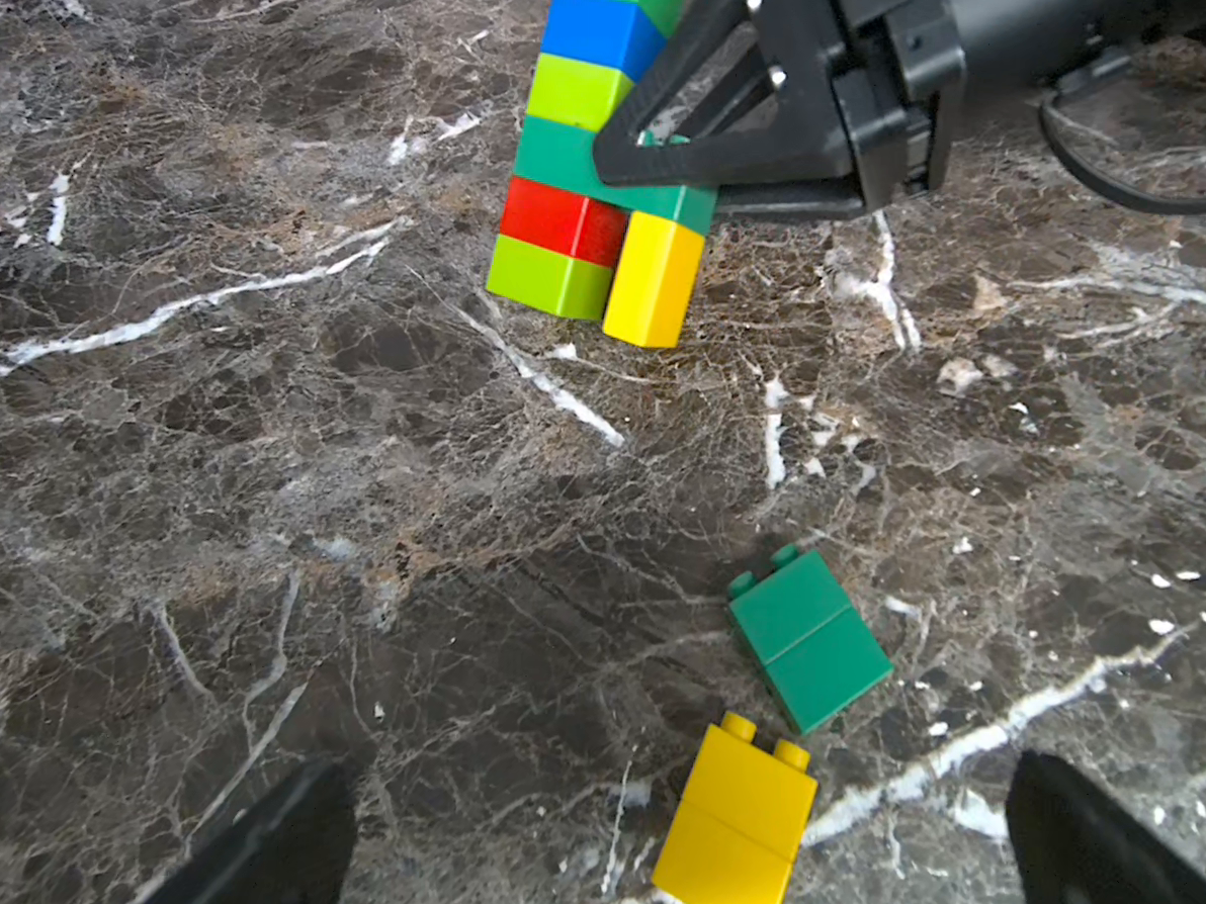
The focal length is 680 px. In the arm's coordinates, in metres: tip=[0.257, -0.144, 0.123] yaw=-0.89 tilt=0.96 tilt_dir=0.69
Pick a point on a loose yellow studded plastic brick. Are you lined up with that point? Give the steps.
Loose yellow studded plastic brick: pixel (735, 832)
Going straight down, the gripper lands at: (673, 786)
Offset right in the picture ≈ 0.016 m
Offset up in the picture ≈ -0.010 m
Picture right, in the arm's axes = (cos(yaw), sin(yaw)) = (cos(-0.89), sin(-0.89)) = (0.629, -0.777)
Picture up, in the arm's axes = (-sin(yaw), cos(yaw)) = (0.777, 0.629)
Move = offset right × picture right + offset up × picture up = 0.016 × (0.629, -0.777) + (-0.010) × (0.777, 0.629) = (0.002, -0.019) m
New position = tip + move = (0.257, -0.144) + (0.002, -0.019) = (0.259, -0.163) m
Distance to move = √(0.002² + (-0.019)²) = 0.019 m
Lined up (within 0.02 m)? 0.019 < 0.02, so yes
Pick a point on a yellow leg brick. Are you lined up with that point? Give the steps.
Yellow leg brick: pixel (654, 280)
Going straight down, the gripper lands at: (673, 786)
Offset right in the picture ≈ -0.006 m
Offset up in the picture ≈ 0.140 m
Picture right, in the arm's axes = (cos(yaw), sin(yaw)) = (cos(-0.89), sin(-0.89)) = (0.629, -0.777)
Picture up, in the arm's axes = (-sin(yaw), cos(yaw)) = (0.777, 0.629)
Move = offset right × picture right + offset up × picture up = -0.006 × (0.629, -0.777) + 0.140 × (0.777, 0.629) = (0.105, 0.093) m
New position = tip + move = (0.257, -0.144) + (0.105, 0.093) = (0.362, -0.051) m
Distance to move = √(0.105² + 0.093²) = 0.140 m
Lined up (within 0.02 m)? 0.140 ≥ 0.02, so no
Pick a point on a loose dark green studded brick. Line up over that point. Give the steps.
Loose dark green studded brick: pixel (806, 637)
Going straight down, the gripper lands at: (673, 786)
Offset right in the picture ≈ 0.038 m
Offset up in the picture ≈ 0.035 m
Picture right, in the arm's axes = (cos(yaw), sin(yaw)) = (cos(-0.89), sin(-0.89)) = (0.629, -0.777)
Picture up, in the arm's axes = (-sin(yaw), cos(yaw)) = (0.777, 0.629)
Move = offset right × picture right + offset up × picture up = 0.038 × (0.629, -0.777) + 0.035 × (0.777, 0.629) = (0.051, -0.008) m
New position = tip + move = (0.257, -0.144) + (0.051, -0.008) = (0.308, -0.152) m
Distance to move = √(0.051² + (-0.008)²) = 0.052 m
Lined up before the move (within 0.02 m)? 0.052 ≥ 0.02, so no
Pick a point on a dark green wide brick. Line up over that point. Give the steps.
Dark green wide brick: pixel (556, 153)
Going straight down, the gripper lands at: (673, 786)
Offset right in the picture ≈ -0.038 m
Offset up in the picture ≈ 0.175 m
Picture right, in the arm's axes = (cos(yaw), sin(yaw)) = (cos(-0.89), sin(-0.89)) = (0.629, -0.777)
Picture up, in the arm's axes = (-sin(yaw), cos(yaw)) = (0.777, 0.629)
Move = offset right × picture right + offset up × picture up = -0.038 × (0.629, -0.777) + 0.175 × (0.777, 0.629) = (0.112, 0.140) m
New position = tip + move = (0.257, -0.144) + (0.112, 0.140) = (0.369, -0.004) m
Distance to move = √(0.112² + 0.140²) = 0.179 m
Lined up before the move (within 0.02 m)? 0.179 ≥ 0.02, so no
